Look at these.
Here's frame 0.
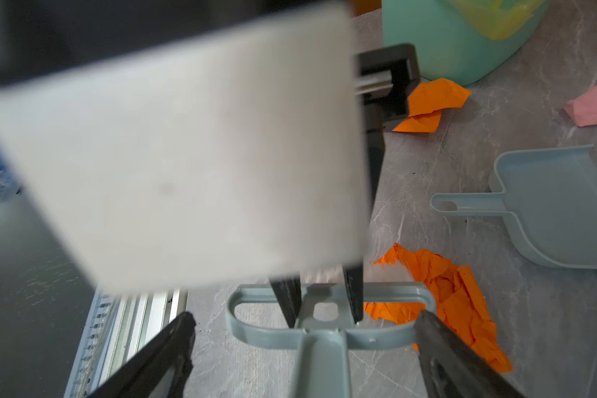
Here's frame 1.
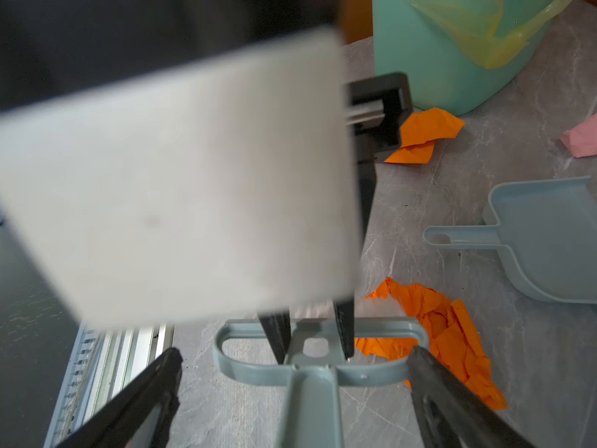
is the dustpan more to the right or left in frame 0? right
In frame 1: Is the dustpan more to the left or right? right
